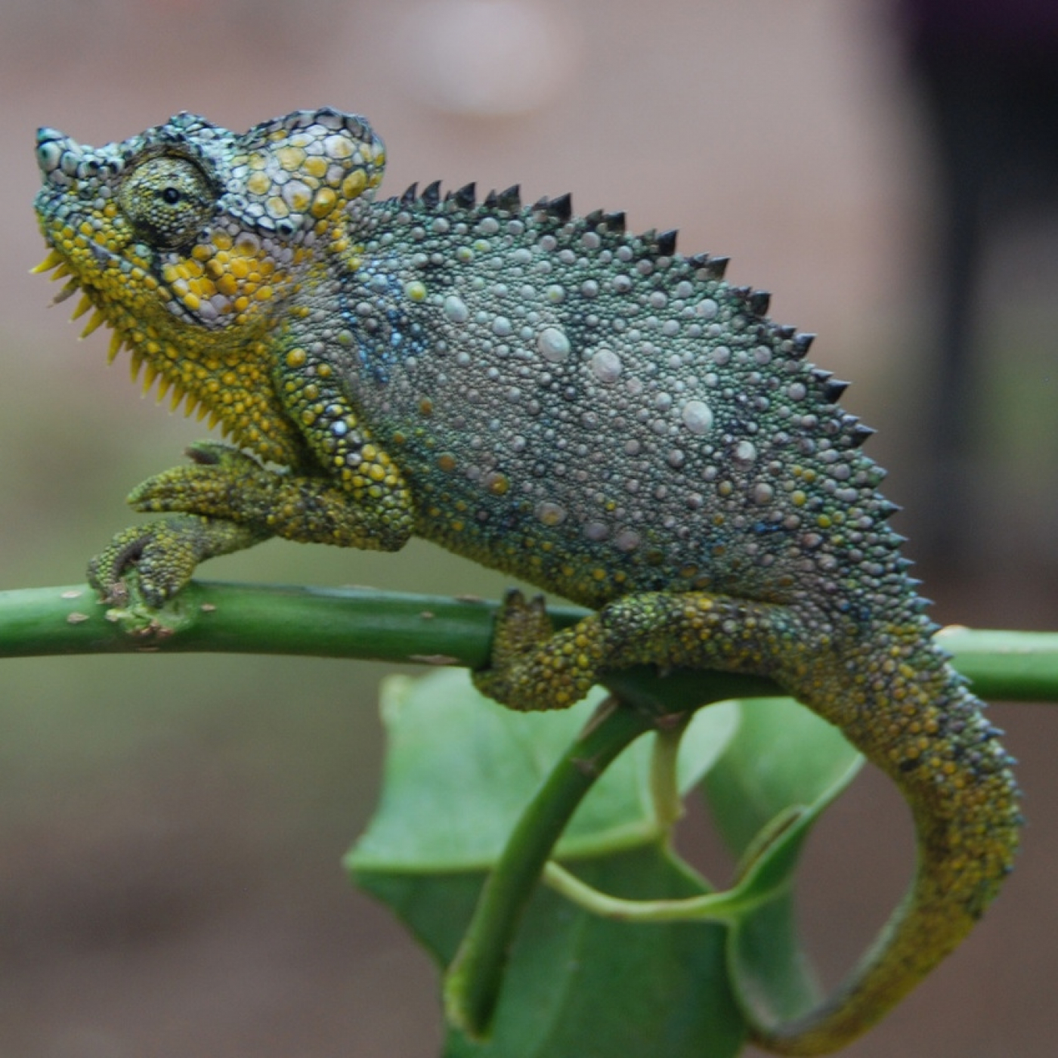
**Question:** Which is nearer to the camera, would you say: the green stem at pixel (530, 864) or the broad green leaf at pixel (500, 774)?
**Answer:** Between the green stem at pixel (530, 864) and the broad green leaf at pixel (500, 774), the one closer to the camera is the green stem.

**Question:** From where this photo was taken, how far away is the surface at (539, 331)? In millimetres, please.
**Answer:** The depth of the surface at (539, 331) is 180mm.

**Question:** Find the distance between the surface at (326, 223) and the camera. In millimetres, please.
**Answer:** The z-distance from the camera to the surface at (326, 223) is 181mm.

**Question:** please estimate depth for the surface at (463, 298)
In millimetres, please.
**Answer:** The surface at (463, 298) is at a depth of 180mm.

